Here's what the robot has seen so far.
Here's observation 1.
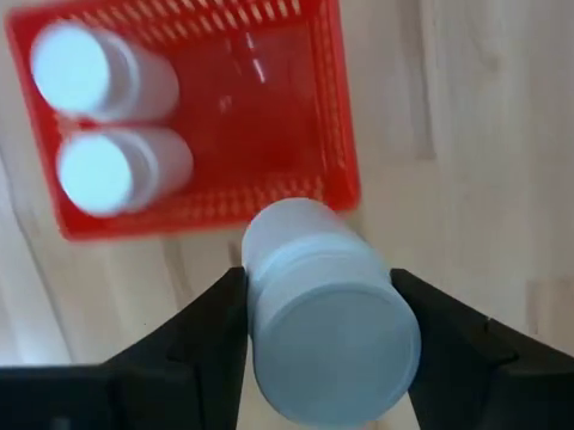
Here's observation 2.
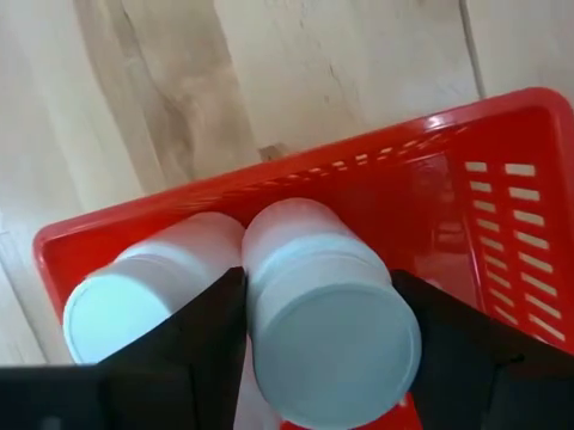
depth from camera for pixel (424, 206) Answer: ~6.0 inches
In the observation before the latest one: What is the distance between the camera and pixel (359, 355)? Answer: ~3.2 inches
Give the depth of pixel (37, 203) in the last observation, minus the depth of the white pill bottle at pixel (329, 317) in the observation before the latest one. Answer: 4.1 inches
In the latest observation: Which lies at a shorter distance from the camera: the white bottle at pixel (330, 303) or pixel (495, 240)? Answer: The white bottle at pixel (330, 303)
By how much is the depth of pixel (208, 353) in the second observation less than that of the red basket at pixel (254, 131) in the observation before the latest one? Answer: 6.5 inches
